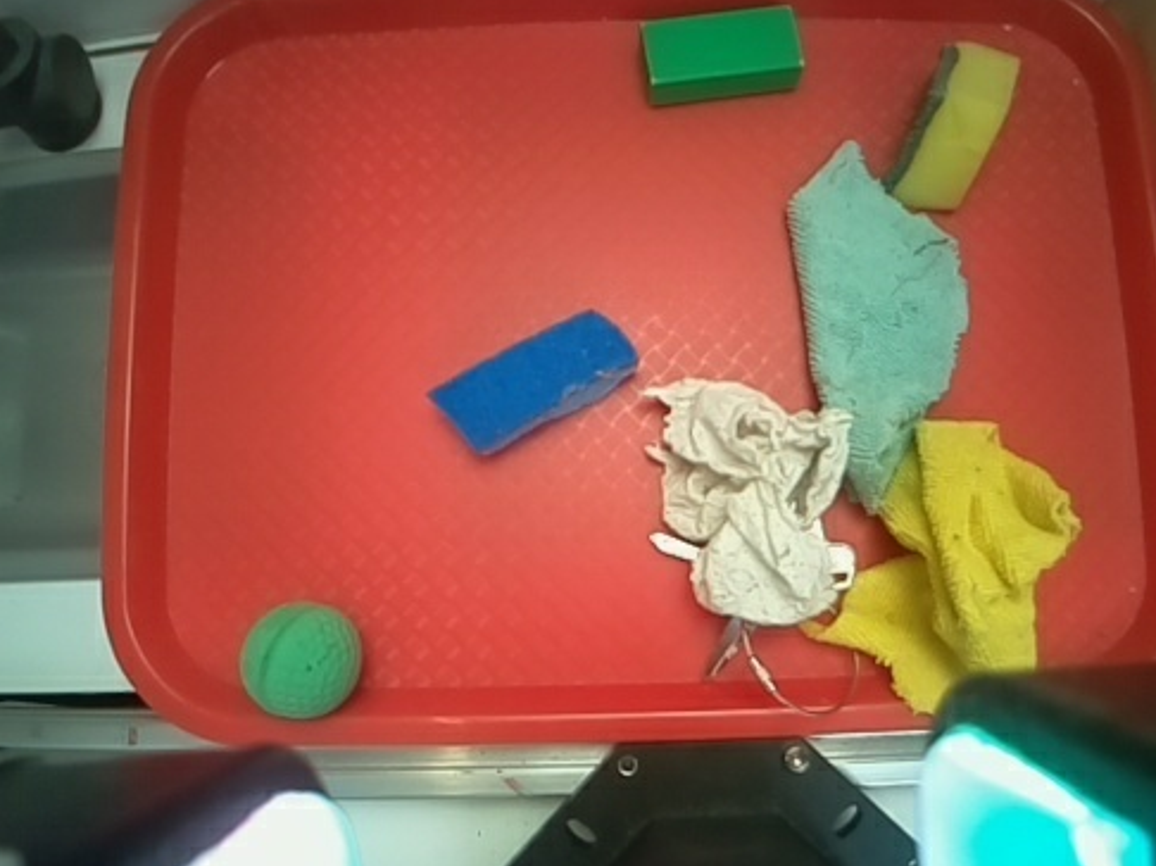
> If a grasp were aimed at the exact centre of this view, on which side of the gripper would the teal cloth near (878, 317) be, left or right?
Right
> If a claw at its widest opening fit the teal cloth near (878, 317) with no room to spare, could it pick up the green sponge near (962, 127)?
Yes
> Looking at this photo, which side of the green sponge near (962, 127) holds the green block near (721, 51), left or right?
Left
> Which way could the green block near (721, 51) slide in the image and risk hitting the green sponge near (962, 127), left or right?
Right
